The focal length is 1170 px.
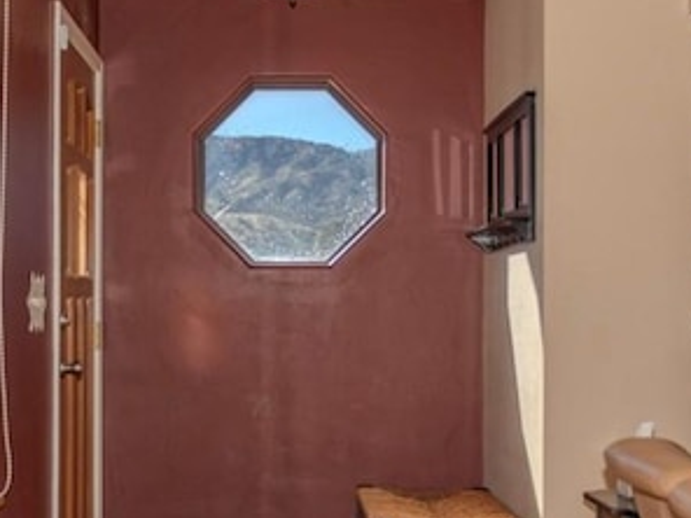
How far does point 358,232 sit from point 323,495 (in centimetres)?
110

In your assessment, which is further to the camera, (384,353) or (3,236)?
(384,353)

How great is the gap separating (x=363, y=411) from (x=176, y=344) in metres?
0.82

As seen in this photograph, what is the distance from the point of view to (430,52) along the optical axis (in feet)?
16.1

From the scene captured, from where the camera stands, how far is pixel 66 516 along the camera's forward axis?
402 cm

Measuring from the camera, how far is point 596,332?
3.81m

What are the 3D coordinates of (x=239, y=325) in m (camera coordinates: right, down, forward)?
(-0.44, 0.28, 4.85)

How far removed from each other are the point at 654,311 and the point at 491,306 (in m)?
0.97

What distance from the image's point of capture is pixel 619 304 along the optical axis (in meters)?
3.82

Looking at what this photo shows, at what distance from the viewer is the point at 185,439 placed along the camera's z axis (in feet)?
15.8

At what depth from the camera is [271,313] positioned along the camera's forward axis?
15.9ft

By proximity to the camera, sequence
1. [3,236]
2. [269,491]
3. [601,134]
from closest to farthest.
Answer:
[3,236], [601,134], [269,491]

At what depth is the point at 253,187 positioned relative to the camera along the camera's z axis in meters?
4.88

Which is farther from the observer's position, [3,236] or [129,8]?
[129,8]

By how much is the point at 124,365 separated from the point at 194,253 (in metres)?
0.55

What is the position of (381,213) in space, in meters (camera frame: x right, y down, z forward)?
(0.15, -0.19, 4.88)

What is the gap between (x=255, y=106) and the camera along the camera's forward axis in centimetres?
488

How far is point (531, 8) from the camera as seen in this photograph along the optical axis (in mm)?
4055

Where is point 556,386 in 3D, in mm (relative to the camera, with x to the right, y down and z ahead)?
(675, 409, 3789)

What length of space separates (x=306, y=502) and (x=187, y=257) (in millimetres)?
1131

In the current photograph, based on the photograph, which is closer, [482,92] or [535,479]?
[535,479]

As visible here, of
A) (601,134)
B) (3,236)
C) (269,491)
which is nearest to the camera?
(3,236)

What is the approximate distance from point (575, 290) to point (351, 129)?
146 centimetres
